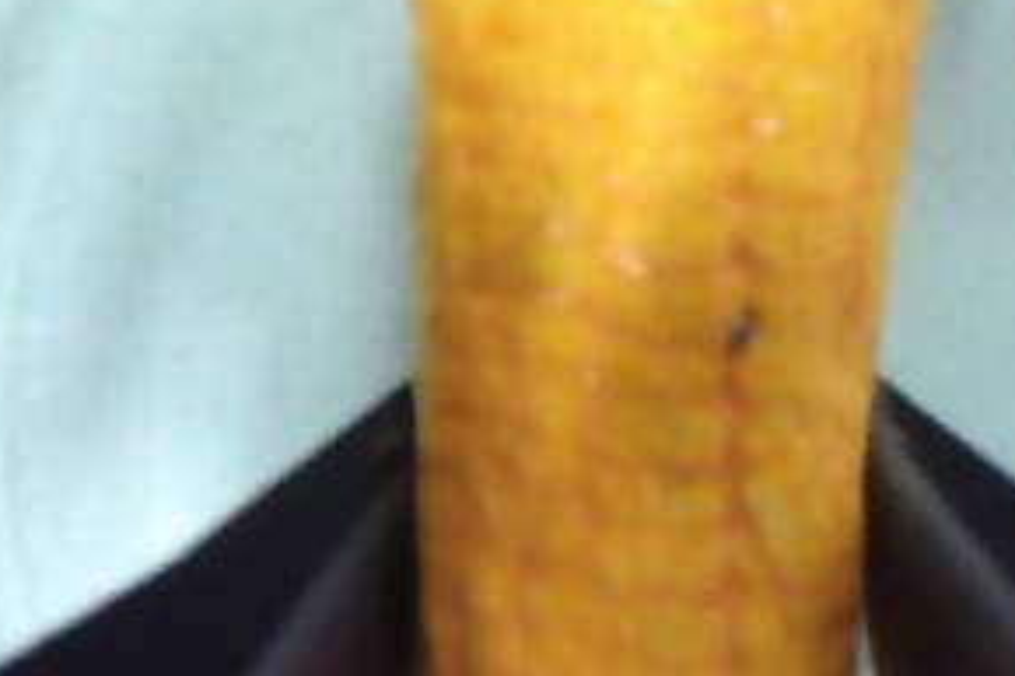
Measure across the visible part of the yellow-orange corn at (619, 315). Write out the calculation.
Physical size ≈ 3.0 cm
Opposite edges: (425, 314), (877, 317)
Apparent size = √((877 - 425)² + (317 - 314)²) = 452 px
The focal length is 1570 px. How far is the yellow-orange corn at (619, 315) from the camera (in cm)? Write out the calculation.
Depth = focal length · physical size / apparent size = 1570 · 3.0 / 452 = 10.4 cm
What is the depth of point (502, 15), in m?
0.101
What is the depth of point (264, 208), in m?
0.147
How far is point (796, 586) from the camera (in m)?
0.102
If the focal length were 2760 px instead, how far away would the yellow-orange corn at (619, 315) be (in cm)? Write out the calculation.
Depth = focal length · physical size / apparent size = 2760 · 3.0 / 452 = 18.3 cm
